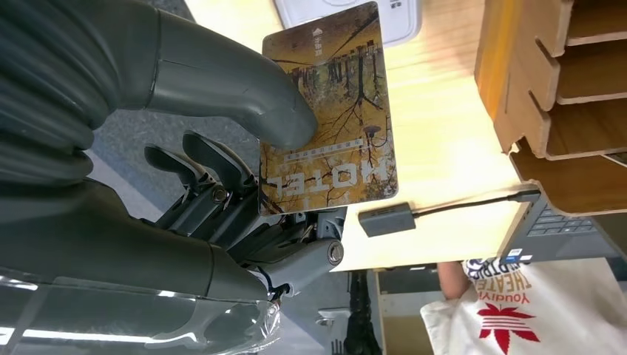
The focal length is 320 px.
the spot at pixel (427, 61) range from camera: 257 millimetres.
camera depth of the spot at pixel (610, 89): 146 millimetres.
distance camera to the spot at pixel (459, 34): 238 millimetres.
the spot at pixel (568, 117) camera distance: 175 millimetres.
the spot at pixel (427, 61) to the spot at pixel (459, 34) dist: 29 millimetres.
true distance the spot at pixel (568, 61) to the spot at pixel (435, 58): 109 millimetres.
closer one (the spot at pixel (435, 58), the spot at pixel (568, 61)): The spot at pixel (568, 61).
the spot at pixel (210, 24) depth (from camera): 247 millimetres.
